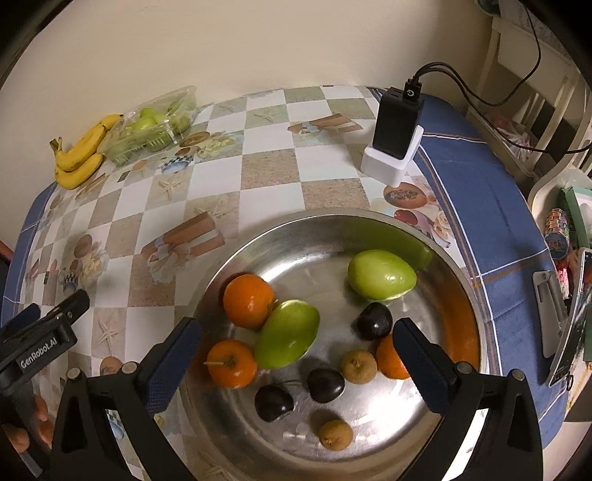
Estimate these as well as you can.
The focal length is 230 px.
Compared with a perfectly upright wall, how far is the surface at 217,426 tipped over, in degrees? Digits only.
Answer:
31
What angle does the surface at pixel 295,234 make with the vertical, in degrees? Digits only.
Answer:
35
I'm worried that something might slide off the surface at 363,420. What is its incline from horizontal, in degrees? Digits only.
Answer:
1
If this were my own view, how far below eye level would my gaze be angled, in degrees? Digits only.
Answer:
62
